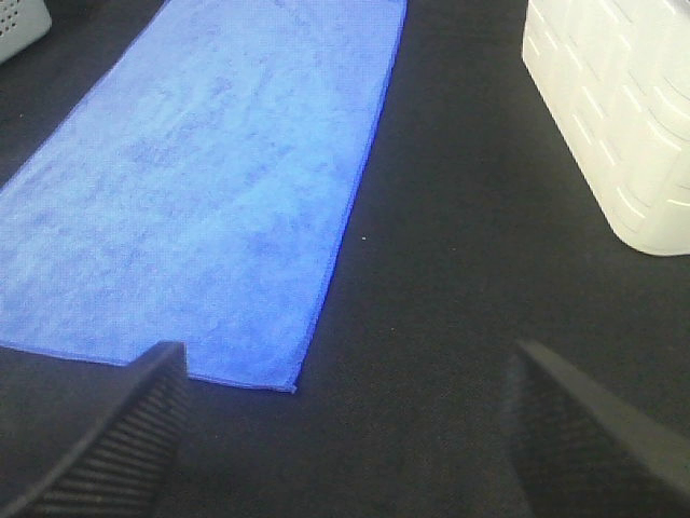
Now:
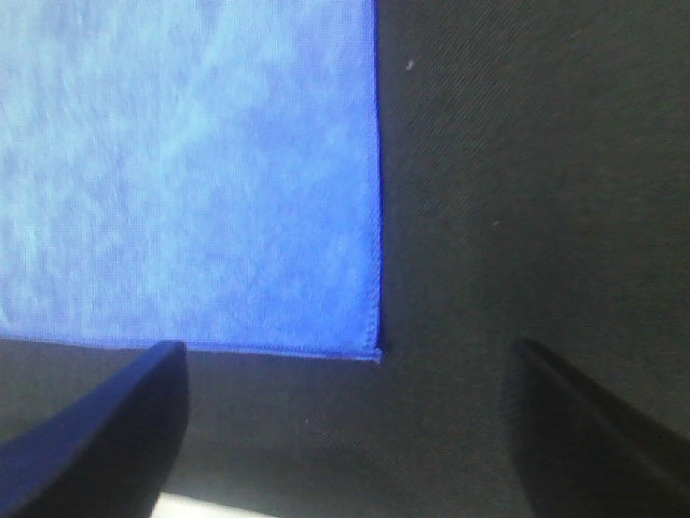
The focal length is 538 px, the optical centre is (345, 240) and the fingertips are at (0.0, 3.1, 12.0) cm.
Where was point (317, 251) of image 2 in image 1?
[270, 320]
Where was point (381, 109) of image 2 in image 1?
[340, 254]
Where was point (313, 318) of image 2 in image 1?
[249, 363]
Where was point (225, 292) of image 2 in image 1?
[186, 335]
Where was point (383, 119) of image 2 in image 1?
[340, 258]
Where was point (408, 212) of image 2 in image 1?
[337, 313]
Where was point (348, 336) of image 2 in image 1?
[274, 377]
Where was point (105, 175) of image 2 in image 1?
[124, 243]
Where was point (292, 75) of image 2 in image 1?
[291, 222]
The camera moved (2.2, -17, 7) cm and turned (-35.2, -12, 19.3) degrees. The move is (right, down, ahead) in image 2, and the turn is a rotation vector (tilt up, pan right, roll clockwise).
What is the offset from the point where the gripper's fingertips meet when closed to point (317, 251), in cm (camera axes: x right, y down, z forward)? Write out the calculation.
Same point in image 1: (270, 320)
Lens distortion: small
Corrected for the turn = (270, 320) rotated by (35.2, 12, -19.3) degrees = (356, -22)
Disparity in y = -22 - 251 = -273 px
Pixels from centre = -22 - 240 = -262 px
Depth = (focal length × move down - pixels from centre × move ahead) / disparity = (538 × (-17) - (-262) × 7) / (-273) = (-9146 - (-1834)) / (-273) = -7312 / (-273) = 26.8 cm
Right of the camera = (x - centre x) × depth / focal length = (317 - 345) × 26.8 / 538 = -1.4 cm
Down from the camera = (y - centre y) × depth / focal length = (251 - 240) × 26.8 / 538 = 0.5 cm
Offset = (right, down, depth) - fingertips = (-1.4, 0.5, 26.8) - (0.0, 3.1, 12.0) = (-1.4, -2.6, 14.8) cm
Between the fingers? no
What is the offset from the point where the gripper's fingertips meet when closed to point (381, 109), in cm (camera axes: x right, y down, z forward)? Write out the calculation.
Same point in image 1: (340, 254)
Lens distortion: small
Corrected for the turn = (340, 254) rotated by (35.2, 12, -19.3) degrees = (407, -138)
Disparity in y = -138 - 109 = -247 px
Pixels from centre = -138 - 240 = -378 px
Depth = (focal length × move down - pixels from centre × move ahead) / disparity = (538 × (-17) - (-378) × 7) / (-247) = (-9146 - (-2646)) / (-247) = -6500 / (-247) = 26.3 cm
Right of the camera = (x - centre x) × depth / focal length = (381 - 345) × 26.3 / 538 = 1.8 cm
Down from the camera = (y - centre y) × depth / focal length = (109 - 240) × 26.3 / 538 = -6.4 cm
Offset = (right, down, depth) - fingertips = (1.8, -6.4, 26.3) - (0.0, 3.1, 12.0) = (1.8, -9.5, 14.3) cm
Between the fingers? no
